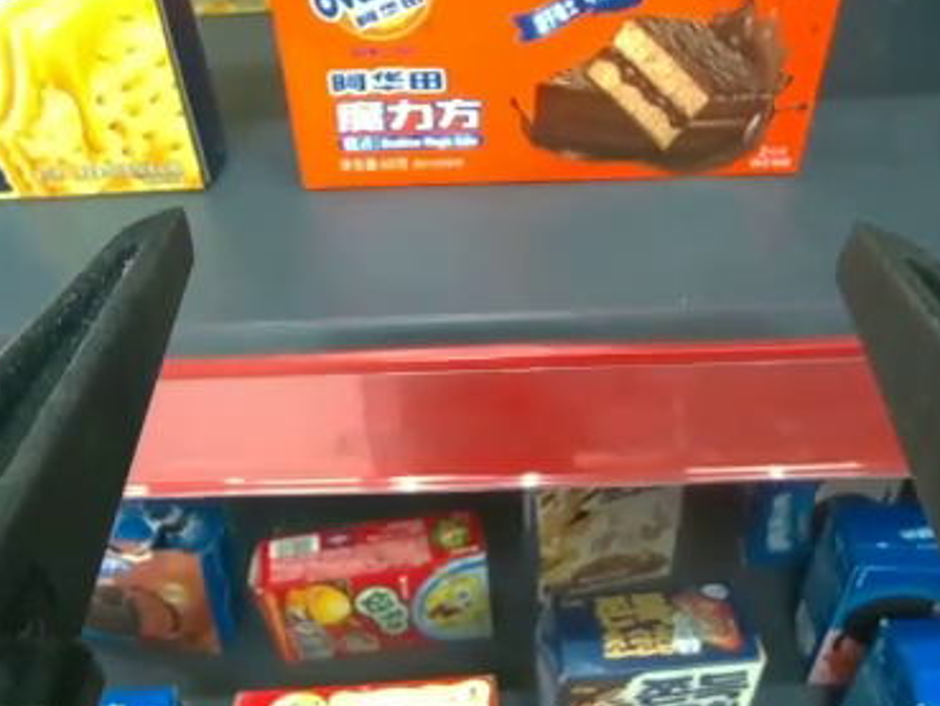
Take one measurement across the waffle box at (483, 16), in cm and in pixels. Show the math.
Actual size ≈ 16.8 cm
Endpoints: (277, 23), (837, 6)
Apparent size = √((837 − 277)² + (23 − 6)²) = 560 px
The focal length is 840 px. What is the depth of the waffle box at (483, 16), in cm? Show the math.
Distance = focal length × actual size / apparent size = 840 × 16.8 / 560 = 25.2 cm
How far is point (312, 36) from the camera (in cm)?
25.2
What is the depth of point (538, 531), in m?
0.549
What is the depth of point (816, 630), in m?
0.528
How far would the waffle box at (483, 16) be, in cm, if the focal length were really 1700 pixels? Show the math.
Distance = focal length × actual size / apparent size = 1700 × 16.8 / 560 = 51.0 cm
